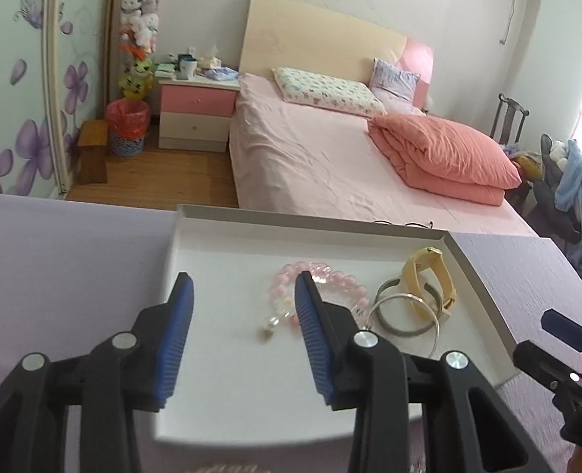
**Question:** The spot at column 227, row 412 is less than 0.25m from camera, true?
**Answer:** yes

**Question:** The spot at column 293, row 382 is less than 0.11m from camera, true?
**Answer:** no

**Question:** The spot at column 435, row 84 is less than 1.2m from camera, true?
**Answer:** no

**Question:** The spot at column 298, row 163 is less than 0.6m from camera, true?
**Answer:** no

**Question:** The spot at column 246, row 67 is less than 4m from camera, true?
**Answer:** yes

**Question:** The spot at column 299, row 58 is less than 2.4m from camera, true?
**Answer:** yes

